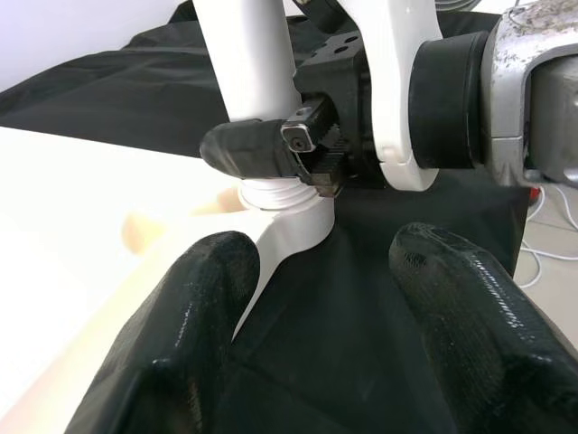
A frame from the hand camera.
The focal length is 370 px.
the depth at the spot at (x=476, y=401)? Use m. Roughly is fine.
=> 0.06 metres
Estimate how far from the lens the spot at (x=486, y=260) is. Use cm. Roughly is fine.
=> 7 centimetres
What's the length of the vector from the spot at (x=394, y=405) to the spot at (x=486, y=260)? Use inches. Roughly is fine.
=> 5 inches
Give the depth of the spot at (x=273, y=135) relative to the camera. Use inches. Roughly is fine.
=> 6 inches
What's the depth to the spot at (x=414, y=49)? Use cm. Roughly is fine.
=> 12 centimetres
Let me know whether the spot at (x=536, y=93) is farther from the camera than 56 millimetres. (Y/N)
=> Y
